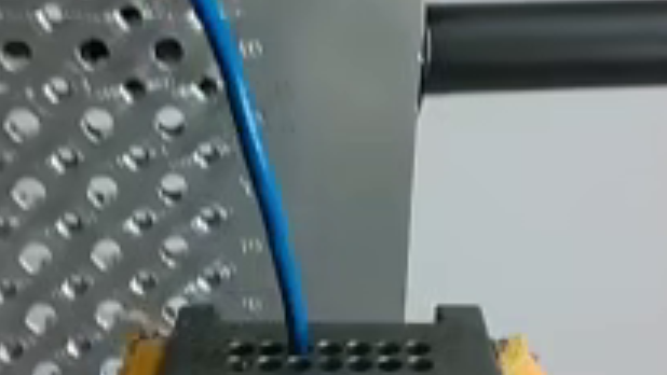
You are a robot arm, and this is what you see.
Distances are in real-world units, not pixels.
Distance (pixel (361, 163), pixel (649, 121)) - 5.4 inches
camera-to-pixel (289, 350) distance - 4.8 inches
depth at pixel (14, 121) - 10.5 inches
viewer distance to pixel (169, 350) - 4.8 inches
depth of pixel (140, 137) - 10.8 inches
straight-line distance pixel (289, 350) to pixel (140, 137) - 6.5 inches
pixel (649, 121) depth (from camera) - 14.5 inches
